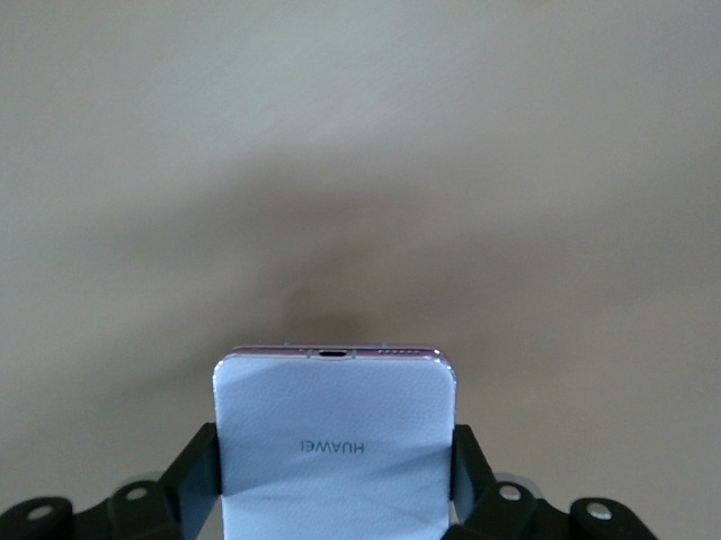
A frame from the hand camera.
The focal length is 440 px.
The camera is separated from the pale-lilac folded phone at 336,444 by 132 millimeters.
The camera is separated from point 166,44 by 179 millimeters.
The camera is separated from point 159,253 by 205 millimeters.
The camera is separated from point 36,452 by 228 millimeters.
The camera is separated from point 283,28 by 183 millimeters.
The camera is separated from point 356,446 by 132 millimeters.
